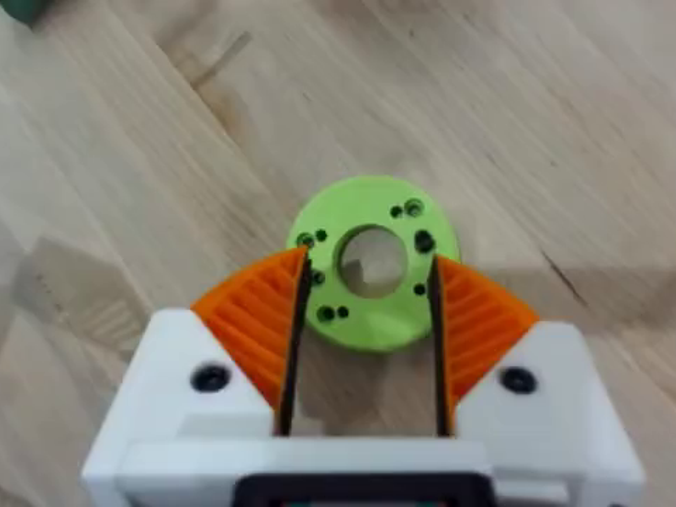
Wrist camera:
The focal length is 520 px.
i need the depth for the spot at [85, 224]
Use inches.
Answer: 12.0 in
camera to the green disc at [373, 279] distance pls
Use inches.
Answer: 10.7 in
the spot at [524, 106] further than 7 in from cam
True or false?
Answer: True
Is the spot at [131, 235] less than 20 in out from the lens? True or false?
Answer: True
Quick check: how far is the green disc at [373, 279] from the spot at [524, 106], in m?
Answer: 0.126 m
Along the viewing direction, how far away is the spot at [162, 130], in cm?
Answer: 30.7 cm
